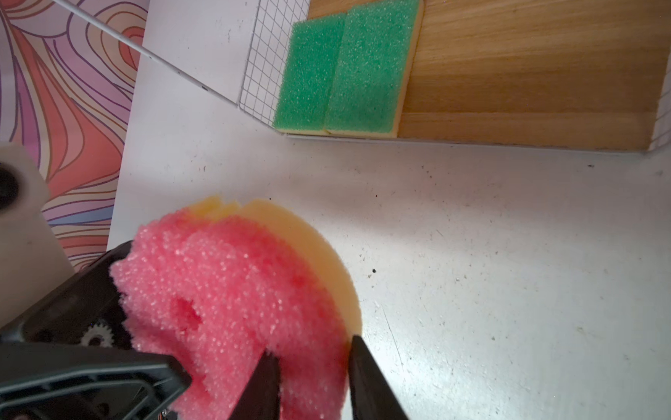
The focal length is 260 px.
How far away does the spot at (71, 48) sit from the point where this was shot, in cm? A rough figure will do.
~47 centimetres

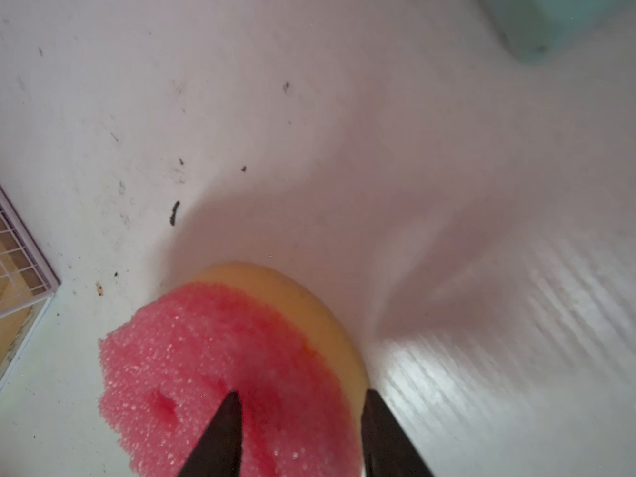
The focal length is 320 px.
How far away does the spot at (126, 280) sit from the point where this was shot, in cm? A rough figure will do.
~17 centimetres

